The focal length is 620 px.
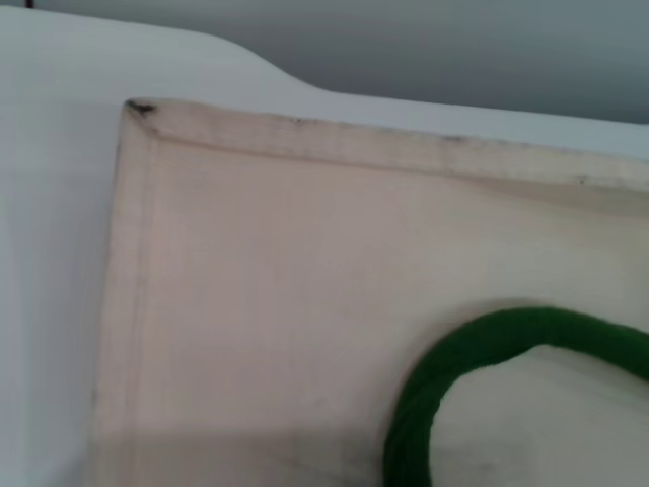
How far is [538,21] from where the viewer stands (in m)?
0.321

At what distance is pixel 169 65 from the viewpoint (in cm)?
26.2

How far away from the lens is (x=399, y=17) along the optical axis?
310 millimetres

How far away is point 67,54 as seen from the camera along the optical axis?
0.250 meters

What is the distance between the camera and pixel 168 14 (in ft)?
0.937

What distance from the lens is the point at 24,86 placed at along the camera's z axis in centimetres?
24.0

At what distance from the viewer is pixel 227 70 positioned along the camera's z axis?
268 millimetres

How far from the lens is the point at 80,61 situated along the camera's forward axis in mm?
251

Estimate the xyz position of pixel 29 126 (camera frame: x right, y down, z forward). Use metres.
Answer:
(-0.109, -0.045, 0.236)

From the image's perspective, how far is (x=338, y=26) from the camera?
0.309 meters
